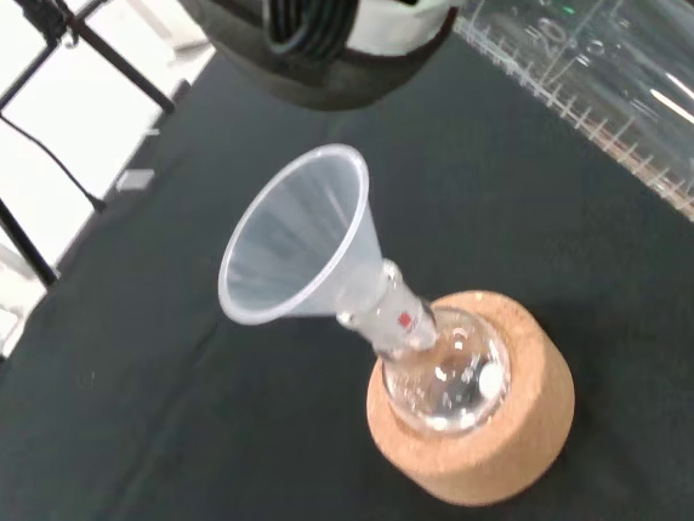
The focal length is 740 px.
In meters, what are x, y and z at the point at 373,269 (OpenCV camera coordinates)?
(0.008, 0.003, 0.236)

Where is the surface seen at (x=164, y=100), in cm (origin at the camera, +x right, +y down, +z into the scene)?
(-29.2, -25.7, 119.0)

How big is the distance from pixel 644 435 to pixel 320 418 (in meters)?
0.154

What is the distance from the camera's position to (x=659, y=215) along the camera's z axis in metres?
0.319

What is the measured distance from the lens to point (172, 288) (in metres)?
0.516

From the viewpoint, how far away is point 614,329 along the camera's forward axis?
30.0cm

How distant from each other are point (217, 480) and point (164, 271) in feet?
0.652

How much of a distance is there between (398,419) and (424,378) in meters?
0.028

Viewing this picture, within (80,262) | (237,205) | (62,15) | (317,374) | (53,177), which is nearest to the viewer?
(317,374)

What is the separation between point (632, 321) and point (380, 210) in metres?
0.174

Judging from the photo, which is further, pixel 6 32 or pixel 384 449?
pixel 6 32

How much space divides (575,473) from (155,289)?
1.118 feet

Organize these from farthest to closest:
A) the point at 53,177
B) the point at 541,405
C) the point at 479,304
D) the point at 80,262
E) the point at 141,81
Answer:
the point at 53,177 > the point at 141,81 > the point at 80,262 > the point at 479,304 > the point at 541,405

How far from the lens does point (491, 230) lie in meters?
0.372

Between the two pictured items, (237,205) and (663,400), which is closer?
(663,400)

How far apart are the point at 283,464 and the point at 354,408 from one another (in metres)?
0.045

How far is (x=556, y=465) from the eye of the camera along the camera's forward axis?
0.922 feet

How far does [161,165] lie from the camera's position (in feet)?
2.121

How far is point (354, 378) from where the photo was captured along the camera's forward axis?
367 mm

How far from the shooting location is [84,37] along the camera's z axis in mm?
1026

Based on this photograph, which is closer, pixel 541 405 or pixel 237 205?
pixel 541 405

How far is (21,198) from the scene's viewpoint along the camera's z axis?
2102 millimetres

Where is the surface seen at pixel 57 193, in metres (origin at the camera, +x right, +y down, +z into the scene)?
(-0.844, -0.195, 2.182)
